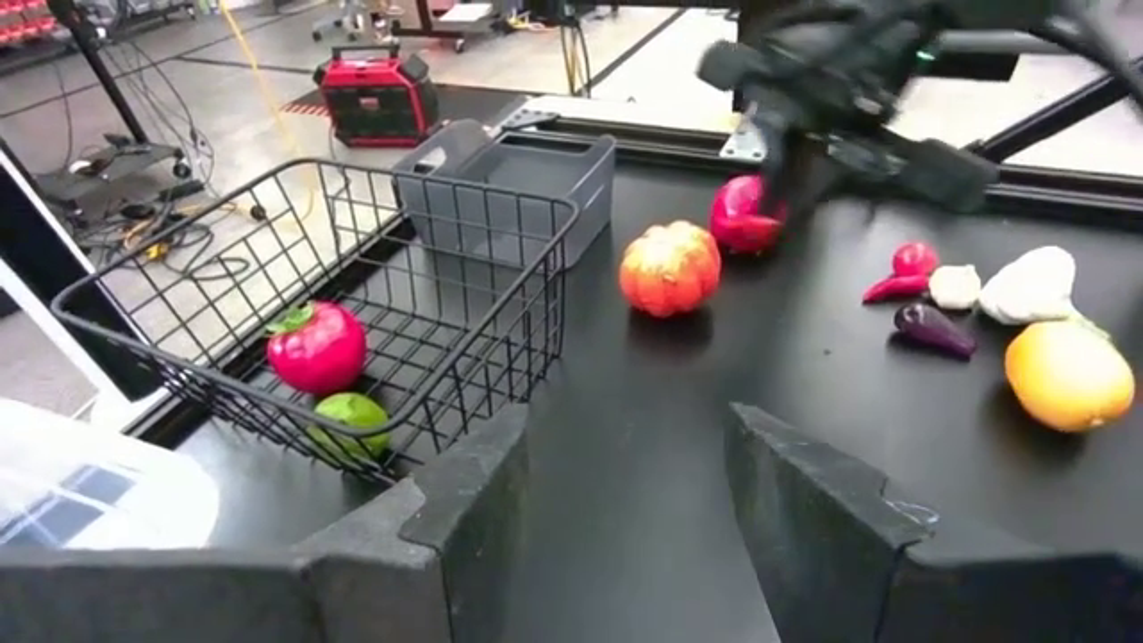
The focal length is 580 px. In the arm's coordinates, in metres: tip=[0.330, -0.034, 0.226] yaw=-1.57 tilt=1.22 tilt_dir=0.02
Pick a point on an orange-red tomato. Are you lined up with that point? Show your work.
Orange-red tomato: pixel (672, 261)
Spot straight below the gripper: below the picture
Offset right in the picture ≈ 0.056 m
Offset up in the picture ≈ 0.308 m
Picture right, in the arm's axes = (cos(yaw), sin(yaw)) = (cos(-1.57), sin(-1.57)) = (0.001, -1.000)
Picture up, in the arm's axes = (-sin(yaw), cos(yaw)) = (1.000, 0.001)
Move = offset right × picture right + offset up × picture up = 0.056 × (0.001, -1.000) + 0.308 × (1.000, 0.001) = (0.308, -0.056) m
New position = tip + move = (0.330, -0.034) + (0.308, -0.056) = (0.638, -0.090) m
Length of the move = √(0.308² + (-0.056)²) = 0.313 m
Lined up (within 0.02 m)? 0.313 ≥ 0.02, so no
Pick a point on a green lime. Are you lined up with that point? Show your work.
Green lime: pixel (347, 402)
Spot straight below the gripper: below the picture
Offset right in the picture ≈ -0.169 m
Offset up in the picture ≈ 0.184 m
Picture right, in the arm's axes = (cos(yaw), sin(yaw)) = (cos(-1.57), sin(-1.57)) = (0.001, -1.000)
Picture up, in the arm's axes = (-sin(yaw), cos(yaw)) = (1.000, 0.001)
Move = offset right × picture right + offset up × picture up = -0.169 × (0.001, -1.000) + 0.184 × (1.000, 0.001) = (0.184, 0.169) m
New position = tip + move = (0.330, -0.034) + (0.184, 0.169) = (0.514, 0.135) m
Length of the move = √(0.184² + 0.169²) = 0.250 m
Lined up (within 0.02 m)? 0.250 ≥ 0.02, so no
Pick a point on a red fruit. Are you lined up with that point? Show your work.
Red fruit: pixel (315, 347)
Spot straight below the gripper: below the picture
Offset right in the picture ≈ -0.207 m
Offset up in the picture ≈ 0.236 m
Picture right, in the arm's axes = (cos(yaw), sin(yaw)) = (cos(-1.57), sin(-1.57)) = (0.001, -1.000)
Picture up, in the arm's axes = (-sin(yaw), cos(yaw)) = (1.000, 0.001)
Move = offset right × picture right + offset up × picture up = -0.207 × (0.001, -1.000) + 0.236 × (1.000, 0.001) = (0.236, 0.207) m
New position = tip + move = (0.330, -0.034) + (0.236, 0.207) = (0.566, 0.173) m
Length of the move = √(0.236² + 0.207²) = 0.314 m
Lined up (within 0.02 m)? 0.314 ≥ 0.02, so no
